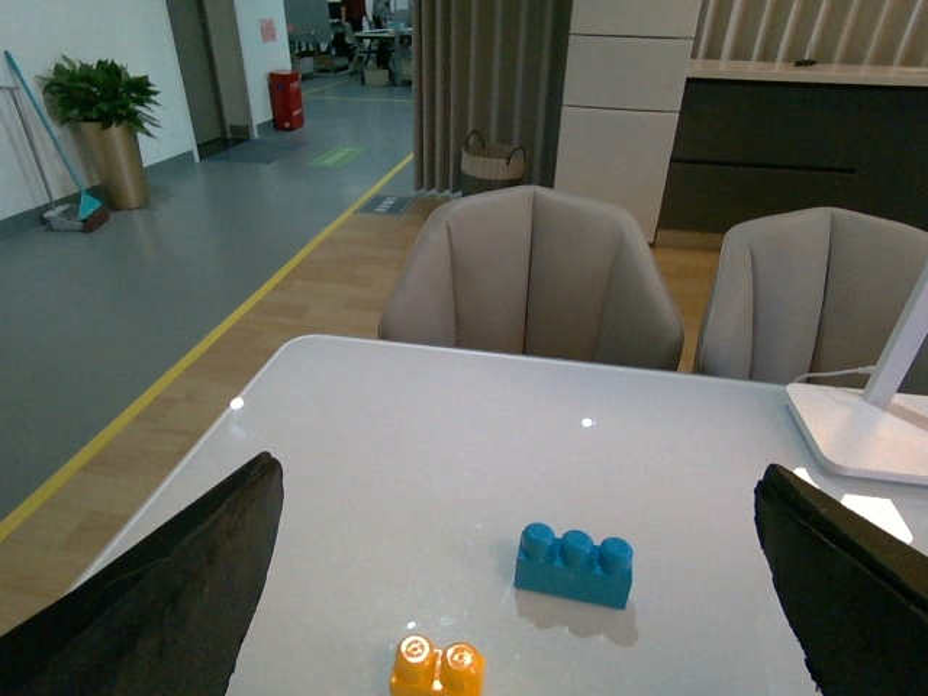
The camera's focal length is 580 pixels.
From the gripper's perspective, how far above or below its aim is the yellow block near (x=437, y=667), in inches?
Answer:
down 12.1 inches
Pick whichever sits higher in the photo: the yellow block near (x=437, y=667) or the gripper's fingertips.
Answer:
the gripper's fingertips
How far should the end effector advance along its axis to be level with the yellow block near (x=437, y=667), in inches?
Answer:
approx. 6.0 inches
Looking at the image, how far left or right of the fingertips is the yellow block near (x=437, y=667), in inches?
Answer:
left 1.0 inches
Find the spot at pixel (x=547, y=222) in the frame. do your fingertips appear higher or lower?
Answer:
lower
